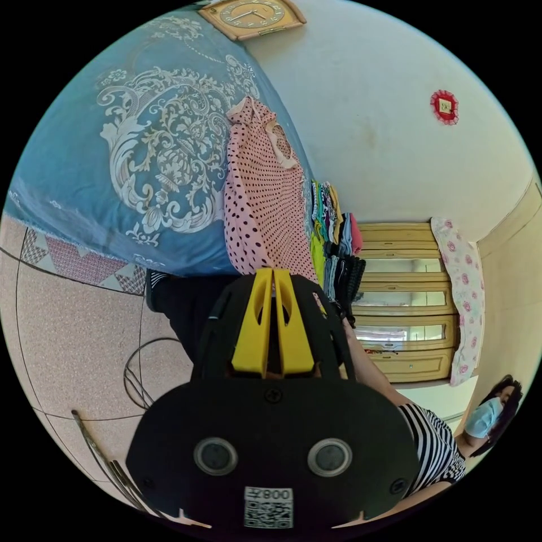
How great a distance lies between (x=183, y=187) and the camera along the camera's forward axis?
0.195m

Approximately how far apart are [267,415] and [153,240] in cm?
24.1

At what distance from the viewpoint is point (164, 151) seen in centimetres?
15.2

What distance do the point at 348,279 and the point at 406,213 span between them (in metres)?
1.151

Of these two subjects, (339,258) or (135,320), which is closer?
(135,320)

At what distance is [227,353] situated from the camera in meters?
0.065

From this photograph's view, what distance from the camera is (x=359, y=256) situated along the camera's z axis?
1581 millimetres

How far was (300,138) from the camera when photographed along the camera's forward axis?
2.628ft

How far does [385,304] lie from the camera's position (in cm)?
139.9

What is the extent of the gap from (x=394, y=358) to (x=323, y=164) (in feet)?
6.309

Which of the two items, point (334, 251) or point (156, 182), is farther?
point (334, 251)

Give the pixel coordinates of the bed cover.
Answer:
(113, 186)

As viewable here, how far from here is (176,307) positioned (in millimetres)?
347

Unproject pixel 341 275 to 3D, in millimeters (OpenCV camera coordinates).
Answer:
(532, 0, 1171)

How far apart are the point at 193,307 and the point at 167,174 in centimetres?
26.6

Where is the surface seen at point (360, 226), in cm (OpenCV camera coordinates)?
(103.0, -58.2, 165.2)

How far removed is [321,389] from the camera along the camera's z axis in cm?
4.8

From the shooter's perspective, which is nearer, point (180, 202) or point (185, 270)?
point (180, 202)

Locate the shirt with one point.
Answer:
(266,197)
